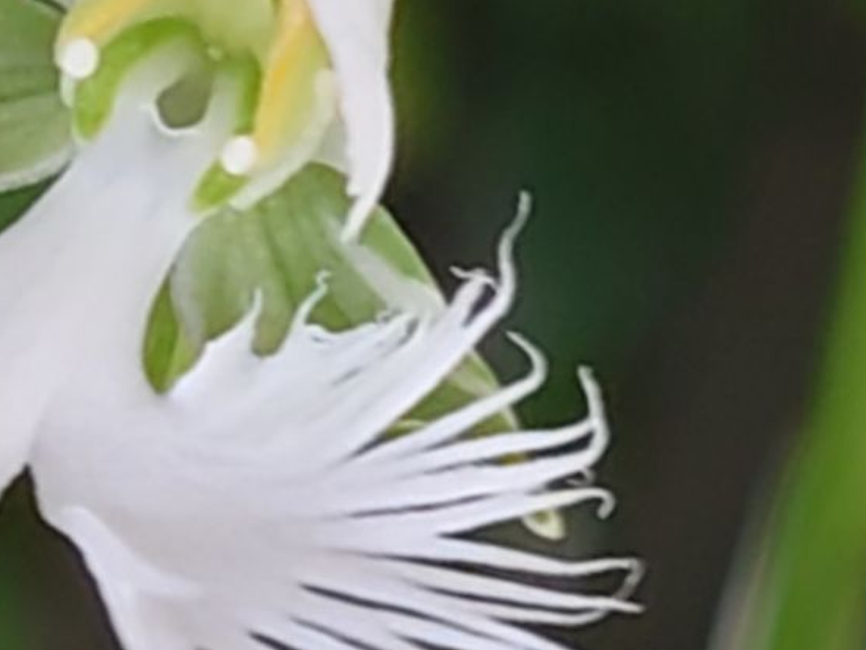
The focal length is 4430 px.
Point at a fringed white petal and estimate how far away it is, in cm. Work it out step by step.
Position in the image: (339, 536)
Edges: (33, 468), (633, 603)
Size in pixels = √((633 - 33)² + (603 - 468)²) = 615 px
Real size ≈ 1.3 cm
Distance from the camera = focal length × real size / size in pixels = 4430 × 1.3 / 615 = 9.4 cm
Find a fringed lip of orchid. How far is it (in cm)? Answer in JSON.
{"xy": [30, 327], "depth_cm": 9.3}
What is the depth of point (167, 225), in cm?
9.5
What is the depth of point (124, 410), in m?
0.093
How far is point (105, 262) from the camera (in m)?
0.095
